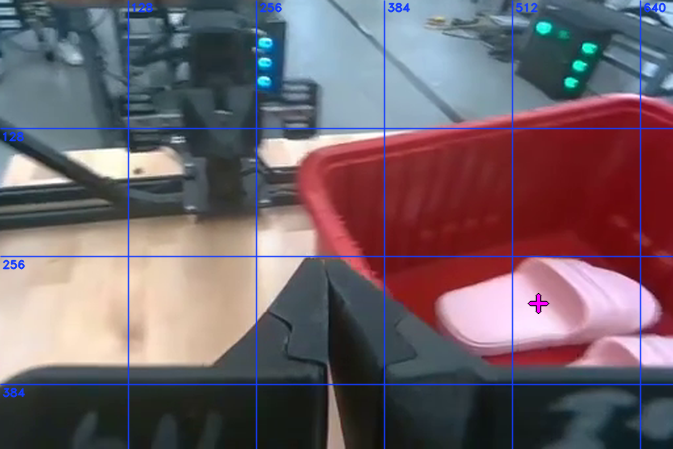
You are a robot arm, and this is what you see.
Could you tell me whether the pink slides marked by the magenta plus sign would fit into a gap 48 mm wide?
no

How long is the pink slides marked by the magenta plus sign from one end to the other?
248 mm

